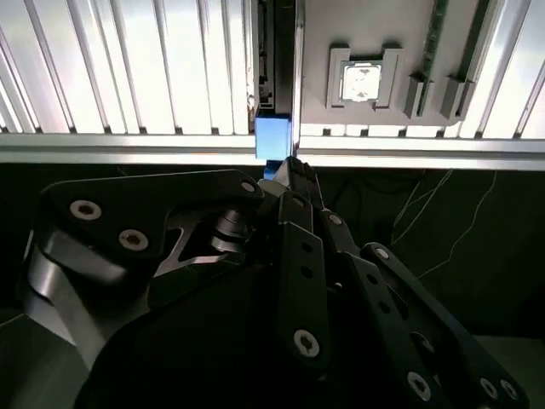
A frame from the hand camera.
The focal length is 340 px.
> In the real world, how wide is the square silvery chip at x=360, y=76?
approximately 3.4 centimeters
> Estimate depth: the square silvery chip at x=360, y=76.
approximately 30.6 centimeters
